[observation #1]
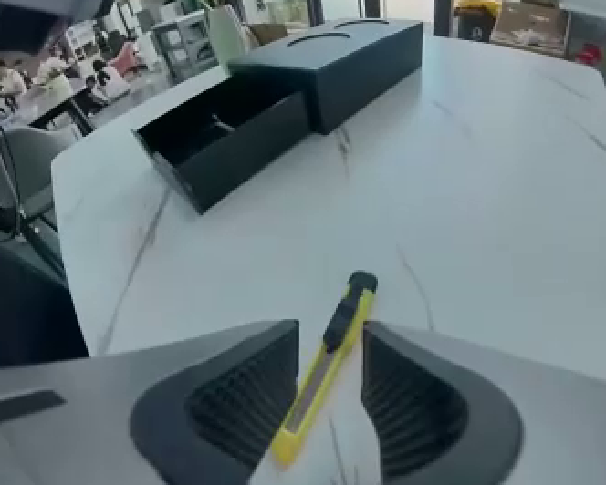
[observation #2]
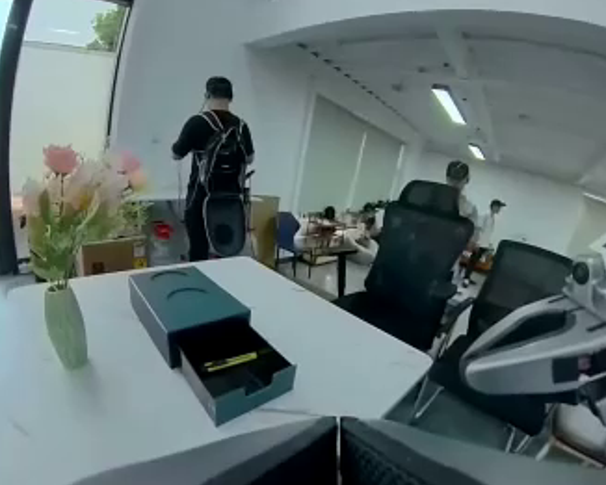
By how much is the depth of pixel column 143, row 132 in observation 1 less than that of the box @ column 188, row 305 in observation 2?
208 millimetres
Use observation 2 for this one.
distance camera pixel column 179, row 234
2375 millimetres
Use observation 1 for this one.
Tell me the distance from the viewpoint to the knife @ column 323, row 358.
139 millimetres
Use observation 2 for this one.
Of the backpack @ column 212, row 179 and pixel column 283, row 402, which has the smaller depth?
Pixel column 283, row 402
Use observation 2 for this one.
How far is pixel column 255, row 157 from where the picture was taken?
3426 millimetres
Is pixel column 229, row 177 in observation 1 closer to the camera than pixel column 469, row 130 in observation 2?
Yes
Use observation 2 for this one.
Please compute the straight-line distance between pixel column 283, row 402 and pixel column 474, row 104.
4384 millimetres
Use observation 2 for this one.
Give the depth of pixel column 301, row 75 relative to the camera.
3536 millimetres
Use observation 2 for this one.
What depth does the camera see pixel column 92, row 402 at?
304 millimetres
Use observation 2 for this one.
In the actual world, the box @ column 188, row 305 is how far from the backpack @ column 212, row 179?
1753 millimetres
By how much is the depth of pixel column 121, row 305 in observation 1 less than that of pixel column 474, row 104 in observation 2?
3147 millimetres
